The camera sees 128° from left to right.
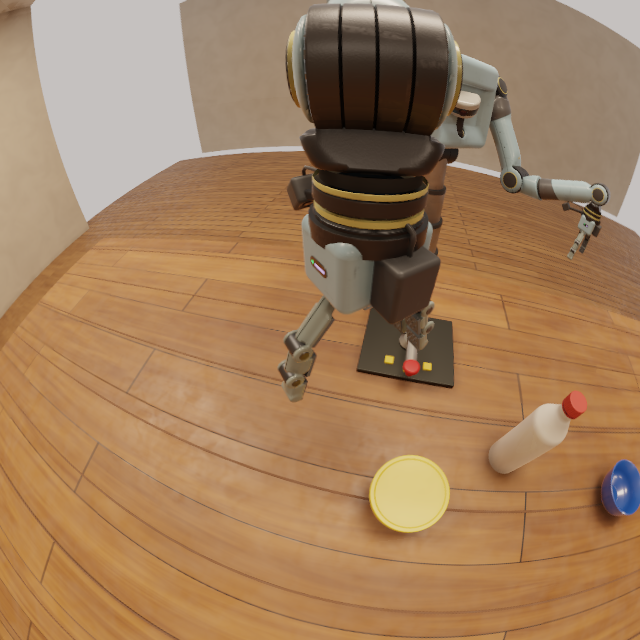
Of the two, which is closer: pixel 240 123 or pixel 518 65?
pixel 518 65

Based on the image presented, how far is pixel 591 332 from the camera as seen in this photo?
0.524m

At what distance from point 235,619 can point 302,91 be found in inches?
20.84

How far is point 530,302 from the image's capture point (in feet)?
1.991

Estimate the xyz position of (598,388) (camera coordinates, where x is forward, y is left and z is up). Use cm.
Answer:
(41.6, -63.5, -15.6)

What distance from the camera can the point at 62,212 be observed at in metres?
2.401

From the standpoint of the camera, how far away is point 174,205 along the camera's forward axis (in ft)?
9.603

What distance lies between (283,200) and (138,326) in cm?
244.1

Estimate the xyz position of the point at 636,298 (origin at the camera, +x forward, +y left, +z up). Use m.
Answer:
(1.609, -3.241, 0.220)

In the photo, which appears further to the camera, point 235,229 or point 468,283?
point 235,229

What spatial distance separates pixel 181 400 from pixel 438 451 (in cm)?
45.3

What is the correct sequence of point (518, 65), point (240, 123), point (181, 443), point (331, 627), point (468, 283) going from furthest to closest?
point (240, 123) > point (518, 65) > point (468, 283) > point (181, 443) > point (331, 627)

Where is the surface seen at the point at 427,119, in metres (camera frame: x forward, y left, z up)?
(0.091, -0.044, 0.082)

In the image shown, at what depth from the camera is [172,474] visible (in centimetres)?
37.4

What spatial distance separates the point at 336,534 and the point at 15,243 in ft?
13.143

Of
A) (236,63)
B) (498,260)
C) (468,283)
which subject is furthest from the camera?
(236,63)

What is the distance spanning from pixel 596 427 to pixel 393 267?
62.7 centimetres

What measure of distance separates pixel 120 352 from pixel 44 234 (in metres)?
3.546

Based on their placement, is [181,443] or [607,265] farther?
[607,265]

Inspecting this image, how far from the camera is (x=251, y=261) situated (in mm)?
749

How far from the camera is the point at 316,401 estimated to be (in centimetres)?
46.7

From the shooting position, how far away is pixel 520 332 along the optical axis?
21.37 inches

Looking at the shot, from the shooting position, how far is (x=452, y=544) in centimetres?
28.8
